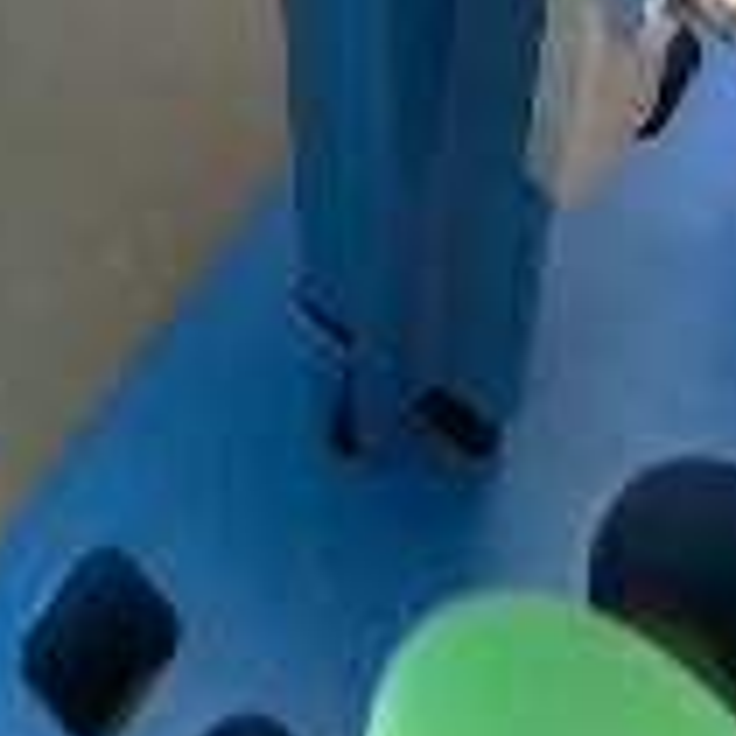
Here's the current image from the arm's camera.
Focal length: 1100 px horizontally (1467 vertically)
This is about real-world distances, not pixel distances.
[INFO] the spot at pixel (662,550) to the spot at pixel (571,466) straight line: 36 mm.
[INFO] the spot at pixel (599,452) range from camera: 203 mm.
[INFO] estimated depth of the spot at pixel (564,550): 196 mm.
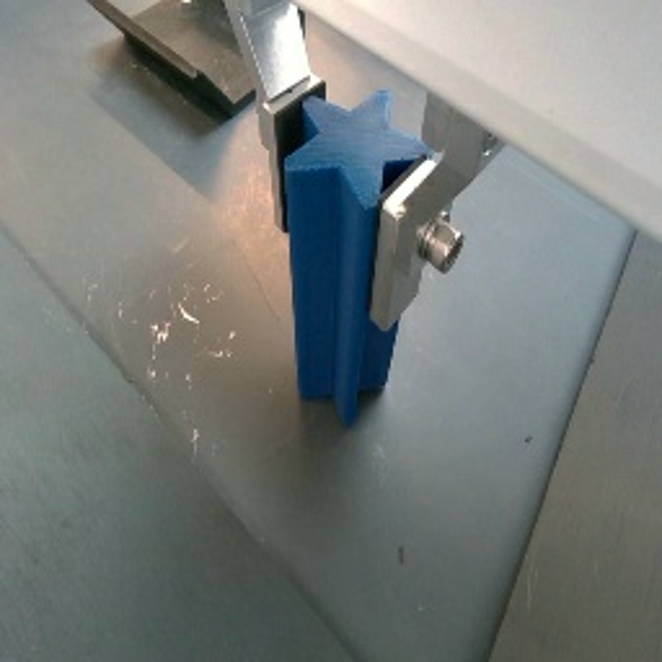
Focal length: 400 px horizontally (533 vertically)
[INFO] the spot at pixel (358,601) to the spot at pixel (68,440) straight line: 118 mm.
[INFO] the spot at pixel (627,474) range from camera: 158 mm.
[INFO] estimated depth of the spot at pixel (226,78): 290 mm.
